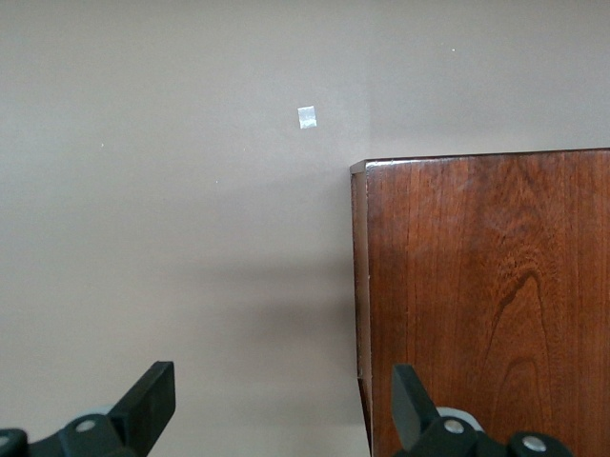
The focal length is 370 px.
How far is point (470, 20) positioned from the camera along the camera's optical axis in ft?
1.71

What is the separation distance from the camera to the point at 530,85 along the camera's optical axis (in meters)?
0.53

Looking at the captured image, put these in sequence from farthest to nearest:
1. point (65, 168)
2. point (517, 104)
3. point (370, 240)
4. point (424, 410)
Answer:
point (65, 168)
point (517, 104)
point (370, 240)
point (424, 410)

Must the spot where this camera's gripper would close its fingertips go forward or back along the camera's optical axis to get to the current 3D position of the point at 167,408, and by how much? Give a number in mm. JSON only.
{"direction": "back", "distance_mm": 19}

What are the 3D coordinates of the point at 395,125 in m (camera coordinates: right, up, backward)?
(0.129, 0.159, -0.544)

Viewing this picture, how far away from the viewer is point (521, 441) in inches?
3.82

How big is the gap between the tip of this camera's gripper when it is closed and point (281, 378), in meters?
0.48

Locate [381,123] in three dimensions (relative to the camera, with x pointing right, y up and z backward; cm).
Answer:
(10.9, 16.2, -54.5)

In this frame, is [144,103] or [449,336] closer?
[449,336]

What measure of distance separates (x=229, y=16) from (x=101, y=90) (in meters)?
0.22

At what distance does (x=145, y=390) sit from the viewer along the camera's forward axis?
0.12 metres

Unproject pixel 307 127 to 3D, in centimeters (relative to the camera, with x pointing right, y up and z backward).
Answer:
(-0.1, 15.7, -54.9)

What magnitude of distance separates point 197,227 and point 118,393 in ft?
1.05

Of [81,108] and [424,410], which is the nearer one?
[424,410]

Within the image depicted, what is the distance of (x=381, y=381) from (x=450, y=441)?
296mm

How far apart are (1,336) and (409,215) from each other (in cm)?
68.9

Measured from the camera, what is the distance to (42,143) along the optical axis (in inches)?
22.28

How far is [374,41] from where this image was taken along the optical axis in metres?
0.53

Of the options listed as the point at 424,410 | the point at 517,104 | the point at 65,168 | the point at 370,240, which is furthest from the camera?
the point at 65,168

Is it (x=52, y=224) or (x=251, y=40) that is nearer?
(x=251, y=40)

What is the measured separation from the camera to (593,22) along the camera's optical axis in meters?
0.52

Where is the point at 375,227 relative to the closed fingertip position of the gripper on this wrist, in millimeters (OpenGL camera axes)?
(74, 68, -189)

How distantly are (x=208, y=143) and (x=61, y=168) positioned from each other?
23.6 centimetres

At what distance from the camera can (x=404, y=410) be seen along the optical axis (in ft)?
0.43

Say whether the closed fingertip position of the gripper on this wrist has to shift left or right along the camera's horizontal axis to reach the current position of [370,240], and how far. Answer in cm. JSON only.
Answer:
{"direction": "right", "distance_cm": 7.0}

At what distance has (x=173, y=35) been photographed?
0.54 metres

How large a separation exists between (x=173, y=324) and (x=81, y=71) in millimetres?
412
